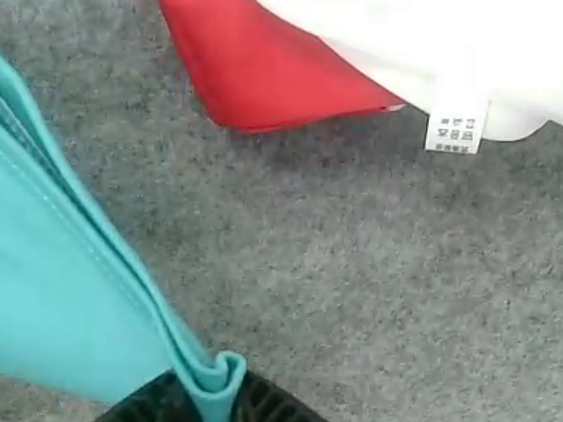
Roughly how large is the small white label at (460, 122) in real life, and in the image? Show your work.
Physical size ≈ 1.4 cm
Edge pixels: (428, 118), (483, 125)
Apparent size = √((483 − 428)² + (125 − 118)²) = 55 px
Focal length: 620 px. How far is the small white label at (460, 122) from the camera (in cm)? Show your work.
Depth = focal length × physical size / apparent size = 620 × 1.4 / 55 = 15.8 cm
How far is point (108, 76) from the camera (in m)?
0.199
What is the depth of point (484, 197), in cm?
22.8
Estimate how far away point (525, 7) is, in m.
0.145
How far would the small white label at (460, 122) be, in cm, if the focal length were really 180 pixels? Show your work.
Depth = focal length × physical size / apparent size = 180 × 1.4 / 55 = 4.6 cm
